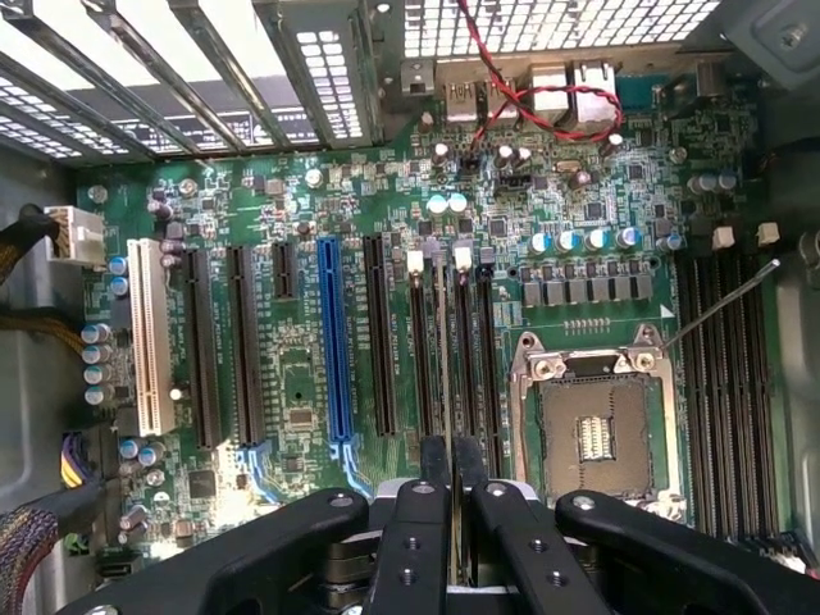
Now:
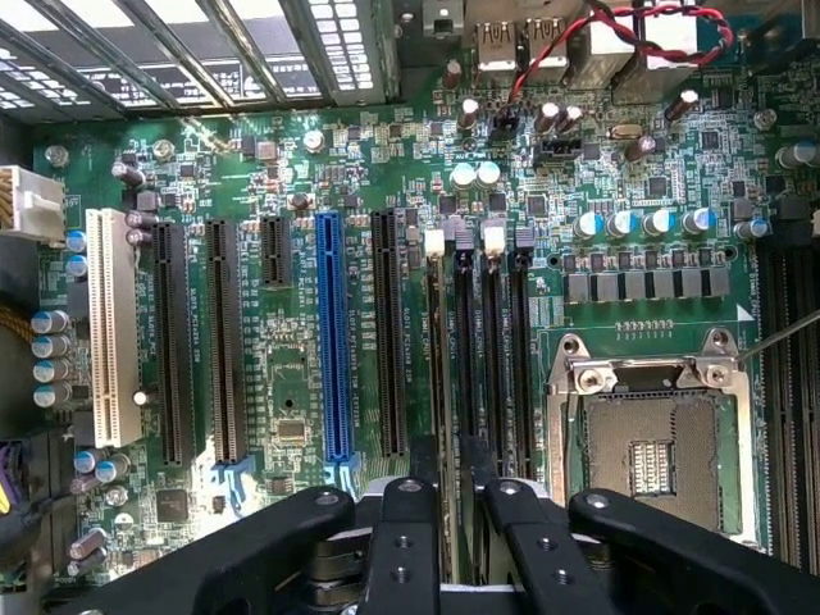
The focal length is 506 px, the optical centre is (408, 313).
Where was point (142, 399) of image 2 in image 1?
[178, 395]
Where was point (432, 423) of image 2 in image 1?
[417, 408]
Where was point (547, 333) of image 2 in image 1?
[509, 332]
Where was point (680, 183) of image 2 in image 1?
[613, 207]
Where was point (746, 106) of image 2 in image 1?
[663, 144]
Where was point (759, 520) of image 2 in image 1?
[682, 477]
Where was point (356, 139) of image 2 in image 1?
[349, 175]
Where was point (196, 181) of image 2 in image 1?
[216, 213]
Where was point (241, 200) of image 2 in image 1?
[254, 228]
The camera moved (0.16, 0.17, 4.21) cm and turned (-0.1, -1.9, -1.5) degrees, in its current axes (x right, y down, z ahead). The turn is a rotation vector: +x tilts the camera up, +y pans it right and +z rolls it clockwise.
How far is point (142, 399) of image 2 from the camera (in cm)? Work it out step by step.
Same point in image 1: (178, 395)
Lens distortion: small
With the camera's turn undone = (178, 395) rotated by (0.1, 1.9, 1.5) degrees = (196, 387)
Parallax in x = 196 − 142 = 54 px
Pixels from centre = 196 − 408 = -212 px
Depth = (focal length × move right − pixels from centre × move ahead) / parallax = (506 × 0.16 − (-212) × 4.21) / 54 = (80.96 − (-892.52)) / 54 = 973.48 / 54 = 18.0 cm
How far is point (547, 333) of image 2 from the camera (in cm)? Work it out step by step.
Same point in image 1: (509, 332)
Lens distortion: small
With the camera's turn undone = (509, 332) rotated by (0.1, 1.9, 1.5) degrees = (526, 334)
Parallax in x = 526 − 547 = -21 px
Pixels from centre = 526 − 408 = 118 px
Depth = (focal length × move right − pixels from centre × move ahead) / parallax = (506 × 0.16 − 118 × 4.21) / (-21) = (80.96 − 496.78) / (-21) = -415.82 / (-21) = 19.8 cm
